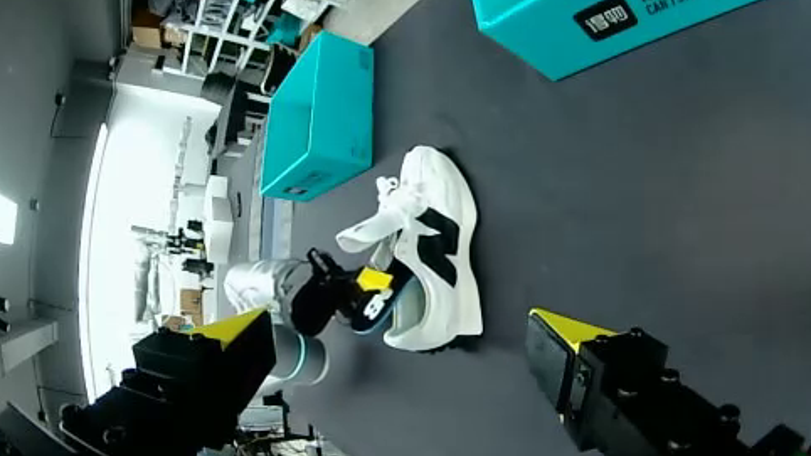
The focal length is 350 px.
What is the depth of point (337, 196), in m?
0.825
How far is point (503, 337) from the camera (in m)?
0.400
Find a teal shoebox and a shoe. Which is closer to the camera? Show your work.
Teal shoebox: pixel (552, 32), depth ~ 30.4 cm
Shoe: pixel (426, 206), depth ~ 46.1 cm
Compare the depths: 30.4 < 46.1
Closer to the camera: teal shoebox
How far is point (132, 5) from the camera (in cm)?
327.0
